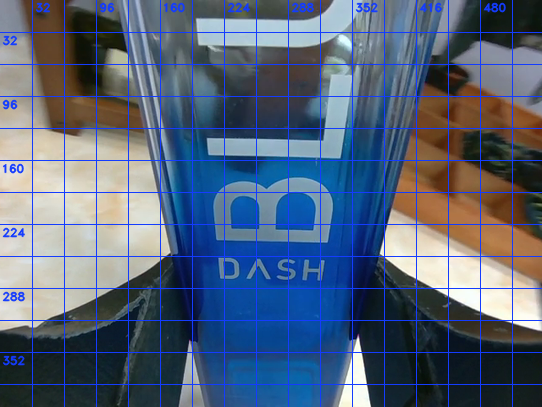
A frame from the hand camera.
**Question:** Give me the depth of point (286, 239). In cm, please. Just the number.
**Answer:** 9

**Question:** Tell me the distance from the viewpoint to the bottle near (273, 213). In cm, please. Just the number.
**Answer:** 9

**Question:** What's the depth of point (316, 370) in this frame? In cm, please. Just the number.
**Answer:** 12

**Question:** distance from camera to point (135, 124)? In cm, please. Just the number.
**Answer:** 38

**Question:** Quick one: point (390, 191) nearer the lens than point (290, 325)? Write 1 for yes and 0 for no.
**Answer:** 1

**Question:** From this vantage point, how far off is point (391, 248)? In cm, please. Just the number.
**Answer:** 40

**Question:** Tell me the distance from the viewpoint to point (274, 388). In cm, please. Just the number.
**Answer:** 13

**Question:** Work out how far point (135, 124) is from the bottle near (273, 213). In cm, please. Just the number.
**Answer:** 33

